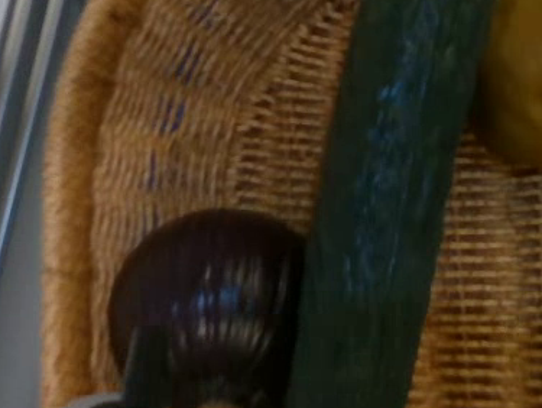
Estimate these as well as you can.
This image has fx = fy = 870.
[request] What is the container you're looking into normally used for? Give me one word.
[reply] Storage
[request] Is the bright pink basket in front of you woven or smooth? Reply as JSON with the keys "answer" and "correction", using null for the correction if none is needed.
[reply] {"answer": "woven", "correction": "The basket is tan-brown, not bright pink."}
[request] Guess how far the basket wall located at [81, 211] is from the lens. [cm]
[reply] 31.8 centimeters
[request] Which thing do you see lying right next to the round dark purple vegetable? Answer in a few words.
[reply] The long dark green cucumber
